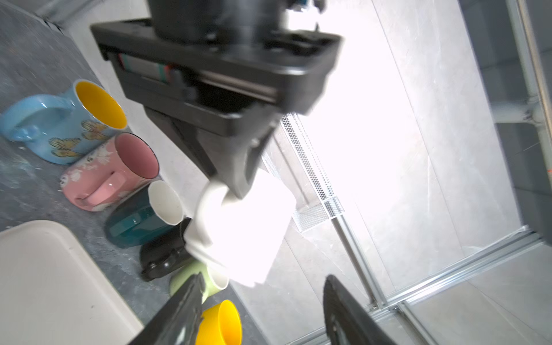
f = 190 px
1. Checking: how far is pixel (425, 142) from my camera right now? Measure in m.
About 0.589 meters.
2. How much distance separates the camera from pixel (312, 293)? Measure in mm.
It's roughly 689 millimeters from the lens.
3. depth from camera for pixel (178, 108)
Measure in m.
Around 0.080 meters.
